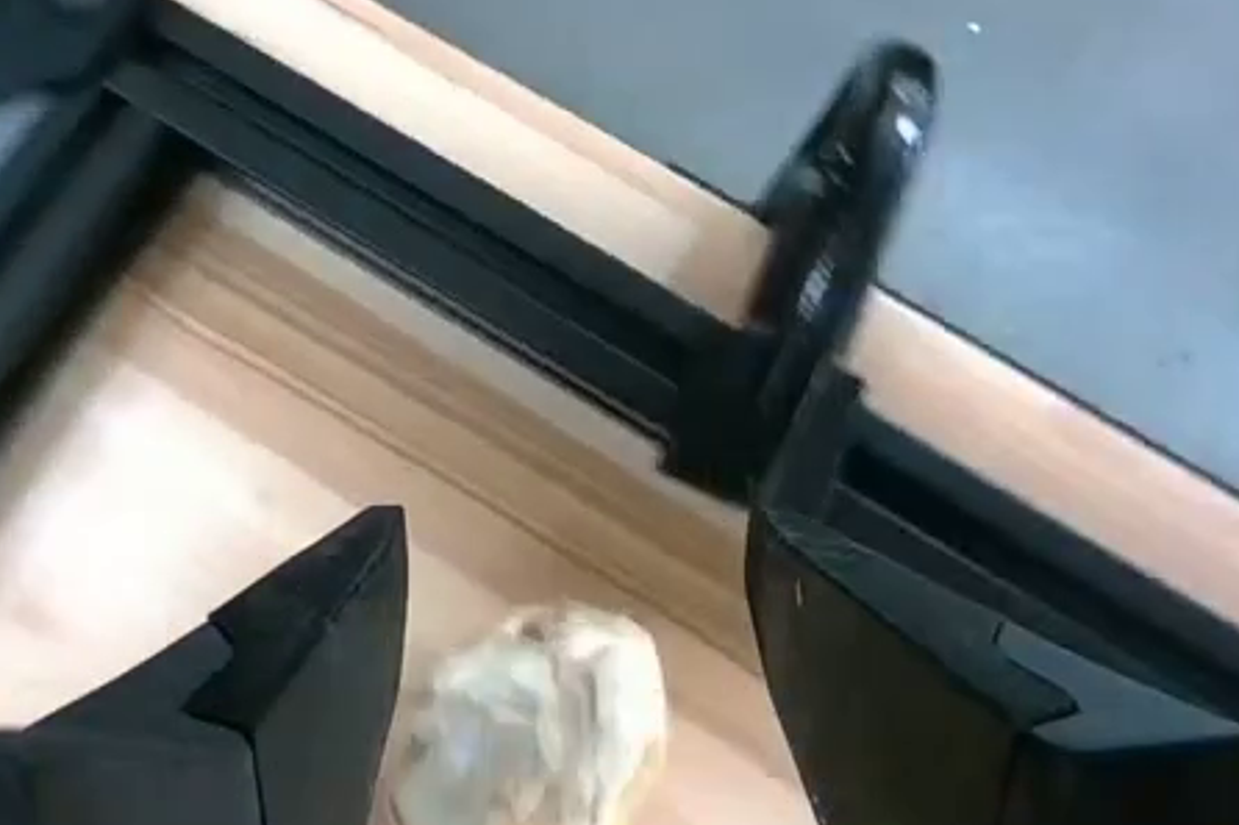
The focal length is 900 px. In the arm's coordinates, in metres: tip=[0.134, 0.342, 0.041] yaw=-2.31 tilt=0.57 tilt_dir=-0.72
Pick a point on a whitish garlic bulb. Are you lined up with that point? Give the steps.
Whitish garlic bulb: pixel (584, 684)
Where the gripper would land: (566, 569)
Error right in the picture ≈ 0.002 m
Error up in the picture ≈ -0.018 m
Picture right, in the arm's axes = (cos(yaw), sin(yaw)) = (cos(-2.31), sin(-2.31)) = (-0.674, -0.739)
Picture up, in the arm's axes = (-sin(yaw), cos(yaw)) = (0.739, -0.674)
Move = error right × picture right + error up × picture up = 0.002 × (-0.674, -0.739) + (-0.018) × (0.739, -0.674) = (-0.015, 0.011) m
Target = tip + move = (0.134, 0.342) + (-0.015, 0.011) = (0.119, 0.353) m
Length of the move = √((-0.015)² + 0.011²) = 0.019 m
Lined up (within 0.02 m)? 0.019 < 0.02, so yes
